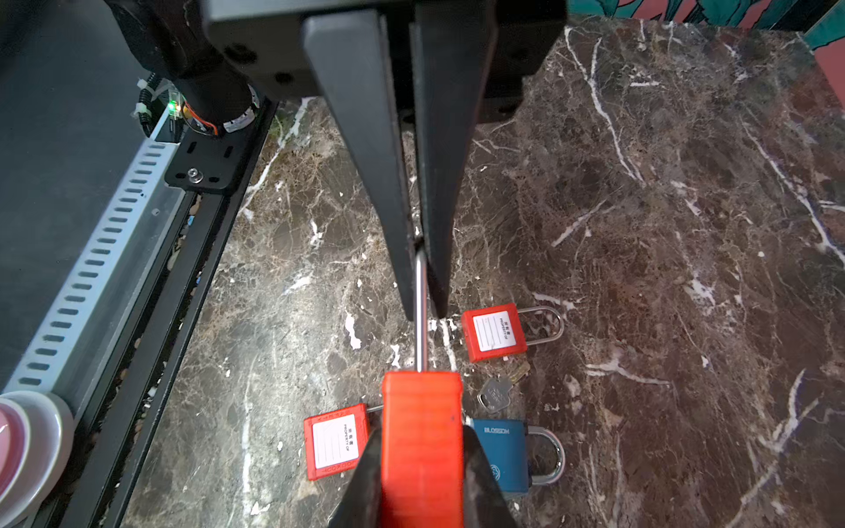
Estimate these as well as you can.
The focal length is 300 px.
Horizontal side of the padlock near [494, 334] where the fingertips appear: left
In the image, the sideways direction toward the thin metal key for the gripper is right.
